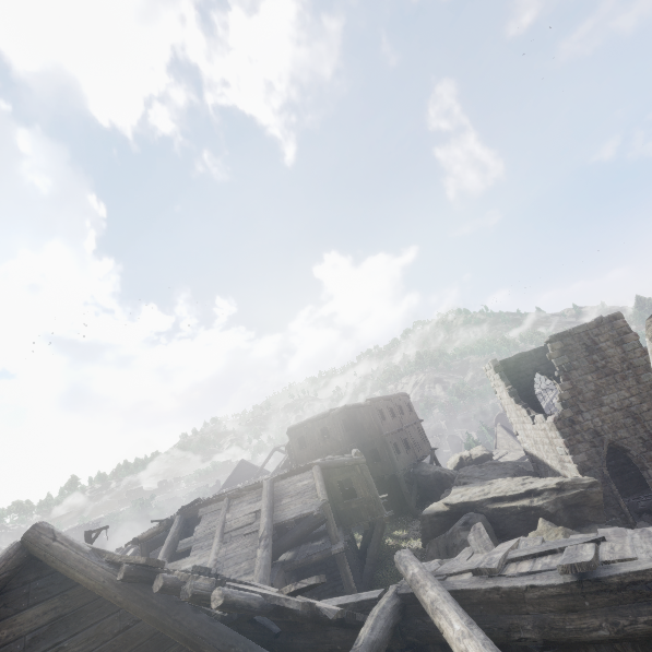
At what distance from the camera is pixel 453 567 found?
718 cm

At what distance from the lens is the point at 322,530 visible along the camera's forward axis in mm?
16504

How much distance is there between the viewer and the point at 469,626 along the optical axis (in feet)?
14.8

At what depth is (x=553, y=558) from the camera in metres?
6.38

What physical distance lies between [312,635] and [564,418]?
16.5m

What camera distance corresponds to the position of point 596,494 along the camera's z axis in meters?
15.8

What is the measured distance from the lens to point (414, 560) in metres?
6.94

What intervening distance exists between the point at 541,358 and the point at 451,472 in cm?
1049

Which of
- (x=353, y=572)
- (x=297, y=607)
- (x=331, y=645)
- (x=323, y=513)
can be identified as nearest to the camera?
(x=297, y=607)

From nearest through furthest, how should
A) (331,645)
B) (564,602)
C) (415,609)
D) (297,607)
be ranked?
1. (297,607)
2. (564,602)
3. (415,609)
4. (331,645)

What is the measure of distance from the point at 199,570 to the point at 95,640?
195 cm

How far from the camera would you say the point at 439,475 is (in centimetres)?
2603

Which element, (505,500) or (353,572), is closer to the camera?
(353,572)

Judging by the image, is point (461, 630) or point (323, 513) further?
point (323, 513)

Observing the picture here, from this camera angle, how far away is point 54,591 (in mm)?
6124

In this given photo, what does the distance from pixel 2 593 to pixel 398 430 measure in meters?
26.5

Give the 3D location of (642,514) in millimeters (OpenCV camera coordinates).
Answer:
(15067, 9038, 17152)

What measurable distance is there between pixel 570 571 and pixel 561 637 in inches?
42.1

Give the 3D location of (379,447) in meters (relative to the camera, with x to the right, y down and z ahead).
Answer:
(4.05, 9.31, 26.95)

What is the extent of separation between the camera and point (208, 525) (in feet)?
51.2

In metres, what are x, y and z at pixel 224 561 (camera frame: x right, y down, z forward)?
(-3.85, 8.94, 13.28)

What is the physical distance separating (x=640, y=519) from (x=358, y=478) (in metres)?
13.7
